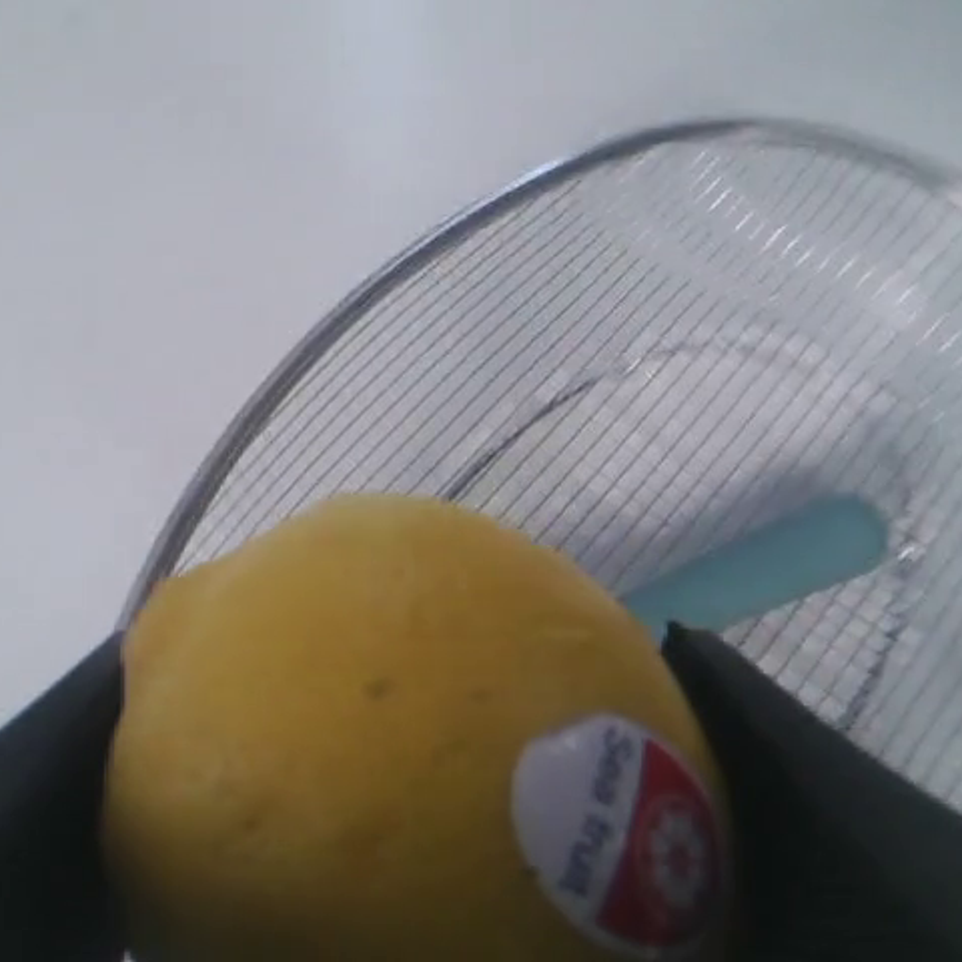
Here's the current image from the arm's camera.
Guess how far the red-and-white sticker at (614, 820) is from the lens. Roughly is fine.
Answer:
3 in
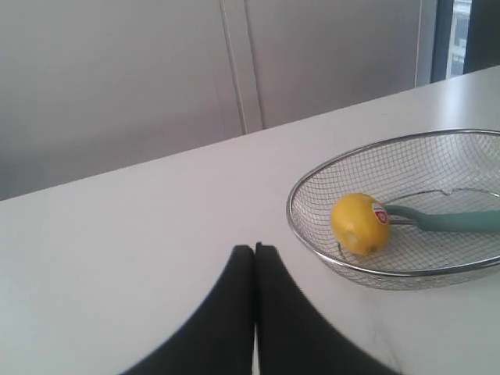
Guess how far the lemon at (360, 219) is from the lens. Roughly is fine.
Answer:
15 in
